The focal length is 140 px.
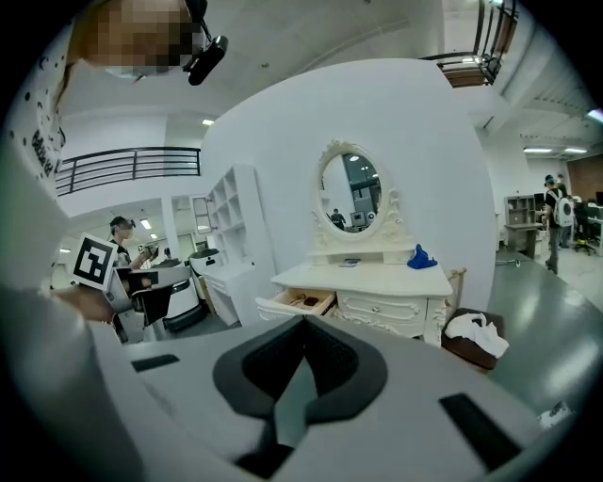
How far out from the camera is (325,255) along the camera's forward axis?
3.278ft

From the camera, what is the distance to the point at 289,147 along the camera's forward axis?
1150mm

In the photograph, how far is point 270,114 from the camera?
119.9 cm

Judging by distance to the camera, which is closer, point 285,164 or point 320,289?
point 320,289

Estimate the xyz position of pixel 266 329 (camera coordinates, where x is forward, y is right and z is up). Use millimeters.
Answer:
(81, -24, -54)

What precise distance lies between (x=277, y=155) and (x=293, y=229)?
2.475 ft

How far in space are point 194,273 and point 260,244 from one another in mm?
1684

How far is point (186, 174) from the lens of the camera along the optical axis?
2.75 metres

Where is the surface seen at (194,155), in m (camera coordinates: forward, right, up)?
(2.869, -2.881, 2.323)

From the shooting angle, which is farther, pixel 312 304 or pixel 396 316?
pixel 312 304

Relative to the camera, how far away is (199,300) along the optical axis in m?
2.18

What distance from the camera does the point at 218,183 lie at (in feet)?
5.45

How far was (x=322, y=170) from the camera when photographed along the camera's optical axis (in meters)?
0.99

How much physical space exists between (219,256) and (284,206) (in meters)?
1.76

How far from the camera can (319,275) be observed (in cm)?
84.4

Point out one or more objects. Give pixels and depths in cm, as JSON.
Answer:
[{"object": "open drawer", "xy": [299, 300], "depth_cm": 84.9}]

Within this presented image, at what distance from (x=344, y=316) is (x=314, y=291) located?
0.23m

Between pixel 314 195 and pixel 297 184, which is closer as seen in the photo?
pixel 314 195
